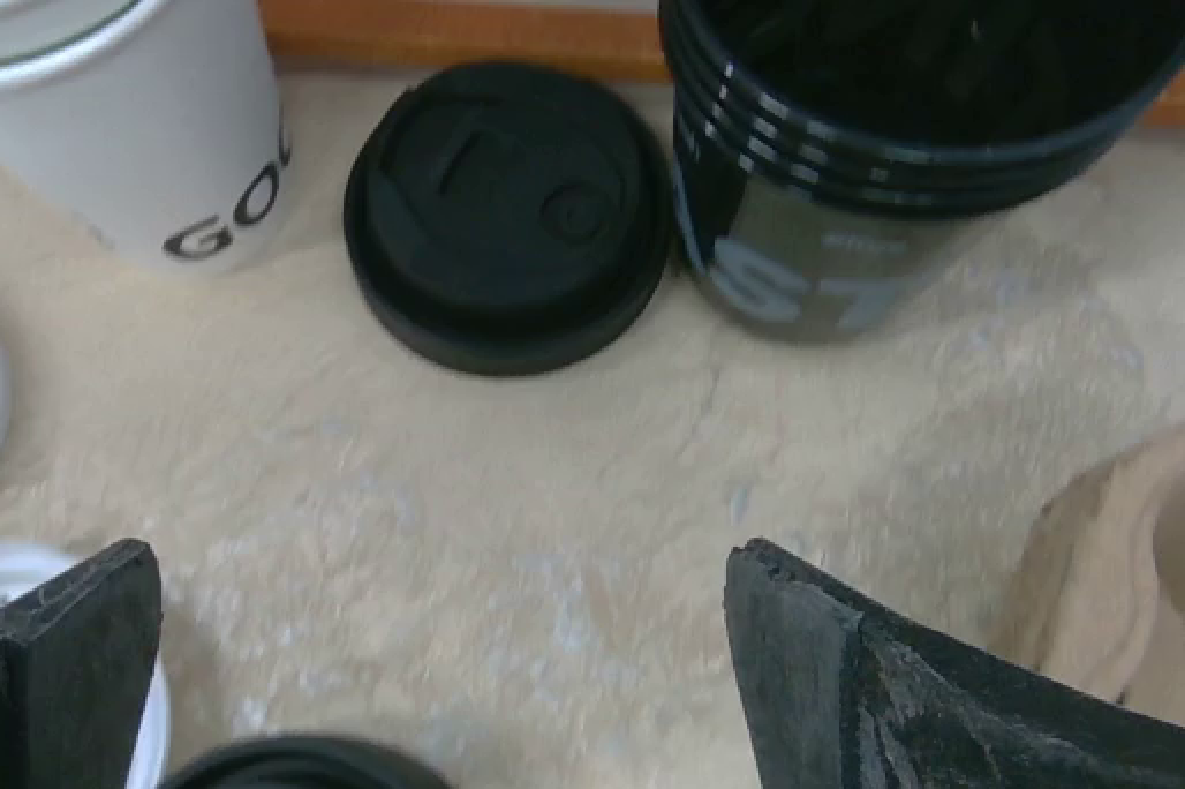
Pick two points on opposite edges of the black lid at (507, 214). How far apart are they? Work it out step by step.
True size: about 8.4 cm
Edge pixels: (507, 63), (507, 374)
Apparent size = 374 - 63 = 311 px
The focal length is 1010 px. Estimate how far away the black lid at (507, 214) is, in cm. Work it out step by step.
Distance from the camera = focal length * true size / apparent size = 1010 * 8.4 / 311 = 27.3 cm
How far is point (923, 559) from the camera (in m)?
0.25
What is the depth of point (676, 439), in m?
0.26
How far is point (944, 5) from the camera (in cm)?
21.7
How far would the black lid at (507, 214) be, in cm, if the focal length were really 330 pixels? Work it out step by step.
Distance from the camera = focal length * true size / apparent size = 330 * 8.4 / 311 = 8.9 cm
